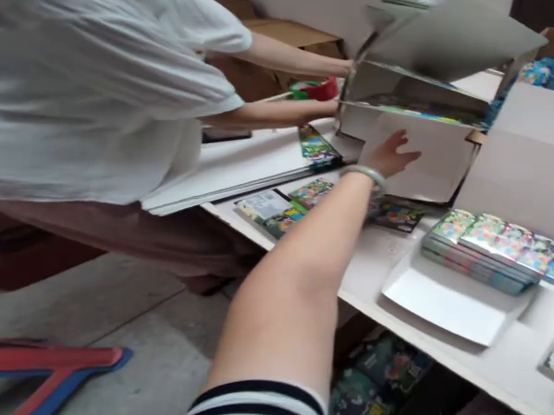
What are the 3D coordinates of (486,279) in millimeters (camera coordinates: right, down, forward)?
(300, 160, 399)

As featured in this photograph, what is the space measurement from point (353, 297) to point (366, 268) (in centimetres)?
6.3

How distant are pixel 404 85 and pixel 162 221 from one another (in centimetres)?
62.7

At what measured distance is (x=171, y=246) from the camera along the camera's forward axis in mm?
954

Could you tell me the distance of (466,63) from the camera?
0.476 m

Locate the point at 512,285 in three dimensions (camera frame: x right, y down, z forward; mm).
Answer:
(318, 164, 356)

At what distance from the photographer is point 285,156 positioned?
761 mm

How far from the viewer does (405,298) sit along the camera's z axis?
1.444 feet

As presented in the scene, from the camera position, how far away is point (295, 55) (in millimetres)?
819

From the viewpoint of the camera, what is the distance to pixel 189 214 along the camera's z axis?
2.670ft

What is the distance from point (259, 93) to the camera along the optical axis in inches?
62.88

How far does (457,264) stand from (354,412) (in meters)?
0.606

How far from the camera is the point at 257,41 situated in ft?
2.863

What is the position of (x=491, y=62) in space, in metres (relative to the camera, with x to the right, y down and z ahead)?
(0.351, -0.362, 0.447)

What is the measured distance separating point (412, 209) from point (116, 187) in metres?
0.514

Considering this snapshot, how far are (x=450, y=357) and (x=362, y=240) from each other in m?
0.296

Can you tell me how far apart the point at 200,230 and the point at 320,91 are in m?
0.605

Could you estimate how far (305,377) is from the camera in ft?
0.727
